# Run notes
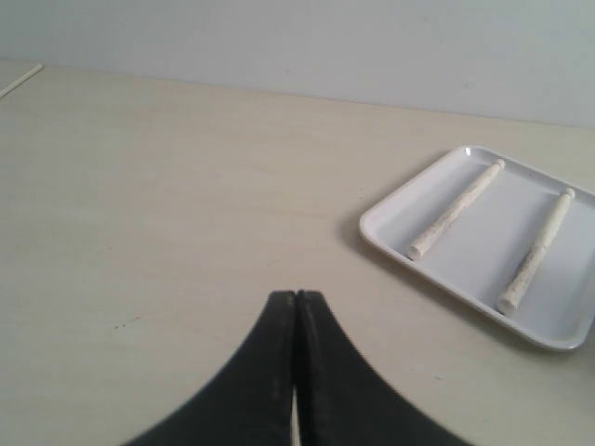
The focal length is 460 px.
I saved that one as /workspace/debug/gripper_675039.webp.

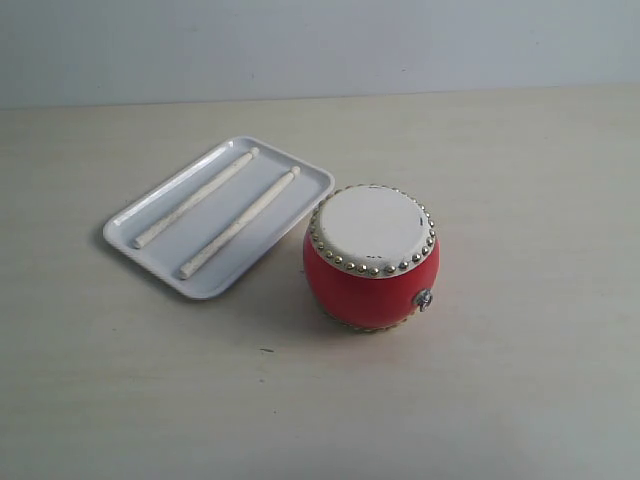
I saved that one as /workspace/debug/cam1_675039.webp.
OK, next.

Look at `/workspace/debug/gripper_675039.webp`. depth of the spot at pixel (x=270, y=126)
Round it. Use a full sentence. The spot at pixel (x=270, y=126) appears at a camera distance of 0.58 m.
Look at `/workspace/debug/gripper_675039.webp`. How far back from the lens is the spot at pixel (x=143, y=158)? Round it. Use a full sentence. The camera is separated from the spot at pixel (x=143, y=158) by 0.49 m.
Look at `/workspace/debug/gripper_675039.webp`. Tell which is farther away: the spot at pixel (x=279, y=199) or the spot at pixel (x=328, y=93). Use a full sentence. Of the spot at pixel (x=279, y=199) and the spot at pixel (x=328, y=93), the one farther from the camera is the spot at pixel (x=328, y=93).
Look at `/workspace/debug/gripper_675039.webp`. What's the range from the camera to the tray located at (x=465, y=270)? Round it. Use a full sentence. The tray located at (x=465, y=270) is at a depth of 0.39 m.
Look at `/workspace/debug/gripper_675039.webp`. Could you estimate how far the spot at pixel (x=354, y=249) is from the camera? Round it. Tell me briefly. The spot at pixel (x=354, y=249) sits 0.40 m from the camera.
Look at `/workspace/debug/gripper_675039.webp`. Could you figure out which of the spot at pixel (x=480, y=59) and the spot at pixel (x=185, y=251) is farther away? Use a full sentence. When the spot at pixel (x=480, y=59) and the spot at pixel (x=185, y=251) are compared by camera distance, the farther is the spot at pixel (x=480, y=59).
